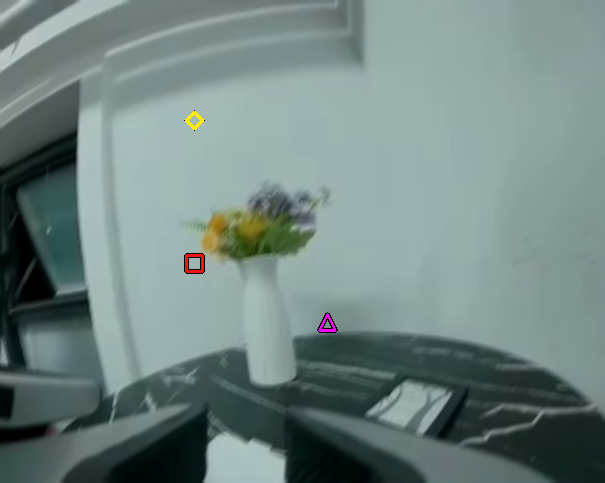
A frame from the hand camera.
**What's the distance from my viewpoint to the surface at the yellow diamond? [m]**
0.767 metres

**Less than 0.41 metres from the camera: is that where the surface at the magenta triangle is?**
no

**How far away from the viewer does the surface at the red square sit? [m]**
0.710 metres

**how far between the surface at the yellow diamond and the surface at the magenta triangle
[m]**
0.784 metres

